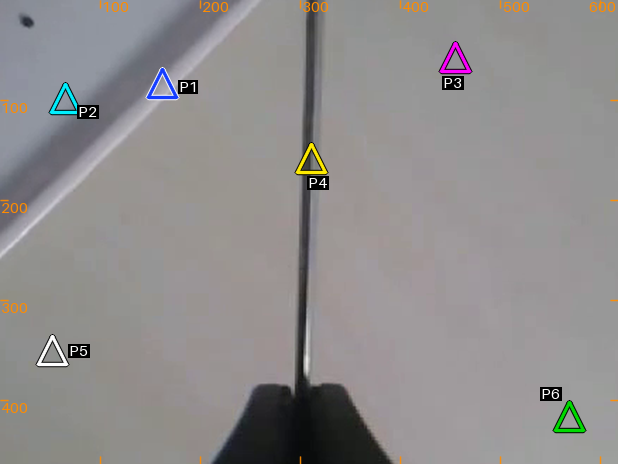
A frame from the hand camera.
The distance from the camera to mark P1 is 27 centimeters.
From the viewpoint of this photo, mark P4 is 29 centimeters away.
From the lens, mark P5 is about 26 centimeters away.
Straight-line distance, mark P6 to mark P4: 16 centimeters.
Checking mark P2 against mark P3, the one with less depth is mark P2.
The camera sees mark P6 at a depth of 31 centimeters.
